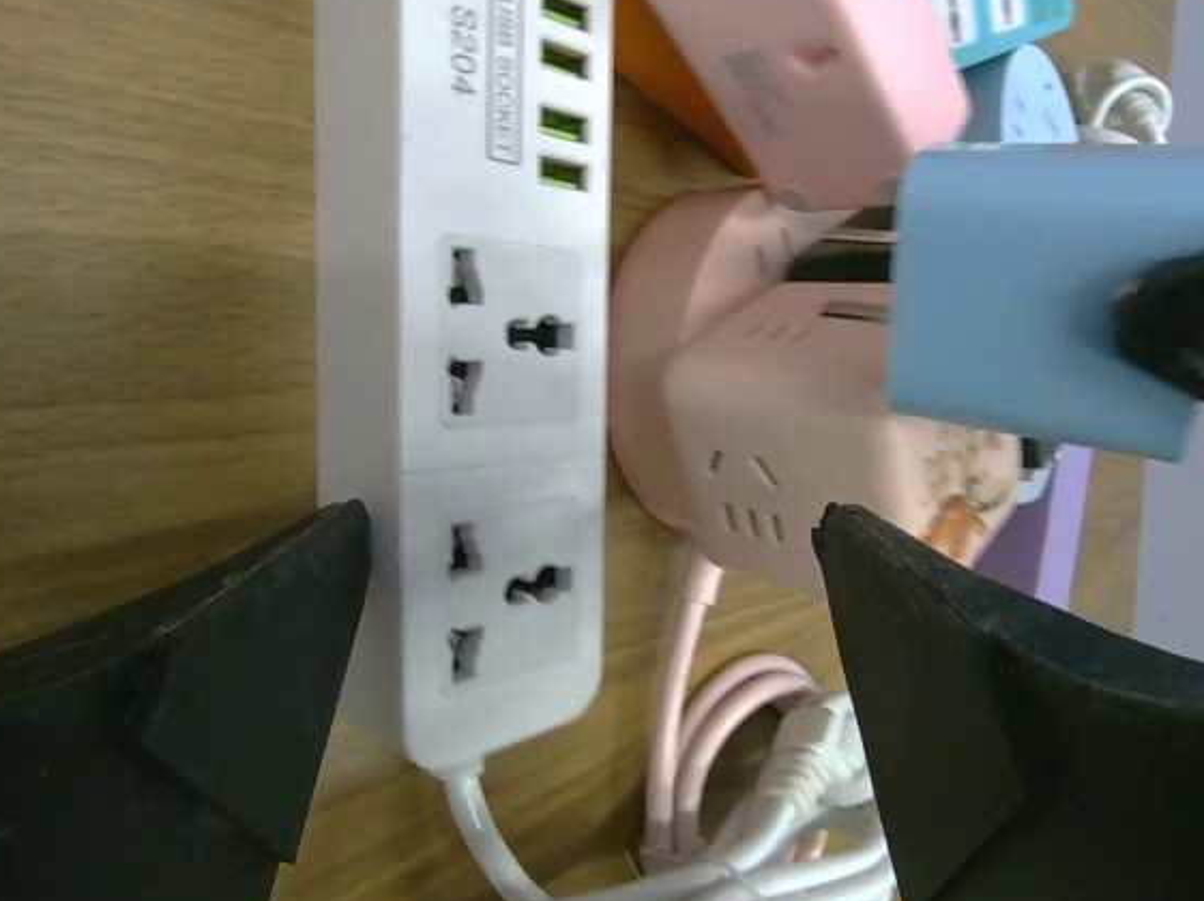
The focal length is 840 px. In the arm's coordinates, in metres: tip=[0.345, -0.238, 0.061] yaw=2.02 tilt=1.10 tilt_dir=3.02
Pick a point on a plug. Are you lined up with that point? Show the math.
Plug: pixel (1052, 297)
Spot straight below the gripper: (533, 510)
Error right in the image ≈ 0.016 m
Error up in the image ≈ 0.035 m
Image right, in the arm's axes = (cos(yaw), sin(yaw)) = (cos(2.02), sin(2.02)) = (-0.434, 0.901)
Image up, in the arm's axes = (-sin(yaw), cos(yaw)) = (-0.901, -0.434)
Move = error right × image right + error up × image up = 0.016 × (-0.434, 0.901) + 0.035 × (-0.901, -0.434) = (-0.038, -0.001) m
New position = tip + move = (0.345, -0.238) + (-0.038, -0.001) = (0.307, -0.239) m
Distance to move = √((-0.038)² + (-0.001)²) = 0.038 m
Lined up (within 0.02 m)? 0.038 ≥ 0.02, so no
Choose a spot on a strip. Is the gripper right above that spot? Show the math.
Strip: pixel (483, 224)
Spot straight below the gripper: (533, 510)
Error right in the image ≈ -0.012 m
Error up in the image ≈ 0.053 m
Image right, in the arm's axes = (cos(yaw), sin(yaw)) = (cos(2.02), sin(2.02)) = (-0.434, 0.901)
Image up, in the arm's axes = (-sin(yaw), cos(yaw)) = (-0.901, -0.434)
Move = error right × image right + error up × image up = -0.012 × (-0.434, 0.901) + 0.053 × (-0.901, -0.434) = (-0.043, -0.034) m
New position = tip + move = (0.345, -0.238) + (-0.043, -0.034) = (0.302, -0.272) m
Distance to move = √((-0.043)² + (-0.034)²) = 0.055 m
Lined up (within 0.02 m)? 0.055 ≥ 0.02, so no
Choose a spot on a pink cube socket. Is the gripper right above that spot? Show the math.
Pink cube socket: pixel (795, 440)
Spot straight below the gripper: (533, 510)
Error right in the image ≈ 0.041 m
Error up in the image ≈ 0.013 m
Image right, in the arm's axes = (cos(yaw), sin(yaw)) = (cos(2.02), sin(2.02)) = (-0.434, 0.901)
Image up, in the arm's axes = (-sin(yaw), cos(yaw)) = (-0.901, -0.434)
Move = error right × image right + error up × image up = 0.041 × (-0.434, 0.901) + 0.013 × (-0.901, -0.434) = (-0.030, 0.031) m
New position = tip + move = (0.345, -0.238) + (-0.030, 0.031) = (0.315, -0.207) m
Distance to move = √((-0.030)² + 0.031²) = 0.043 m
Lined up (within 0.02 m)? 0.043 ≥ 0.02, so no
